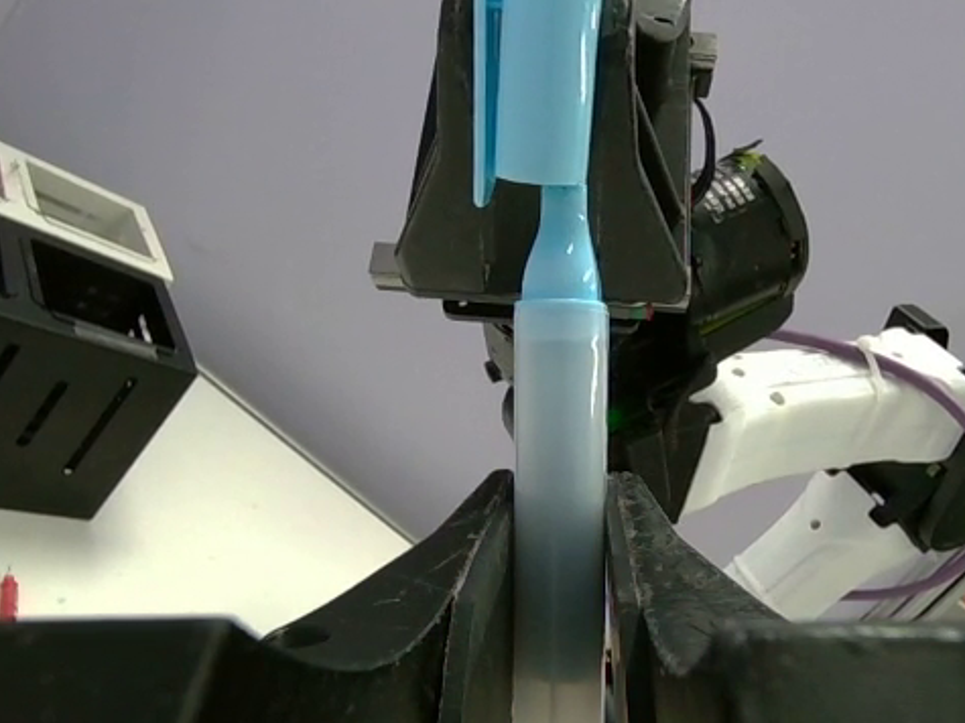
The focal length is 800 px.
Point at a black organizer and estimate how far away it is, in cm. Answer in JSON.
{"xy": [68, 364], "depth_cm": 42.5}
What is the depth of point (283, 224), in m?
0.752
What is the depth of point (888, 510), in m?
0.453
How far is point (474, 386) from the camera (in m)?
0.777
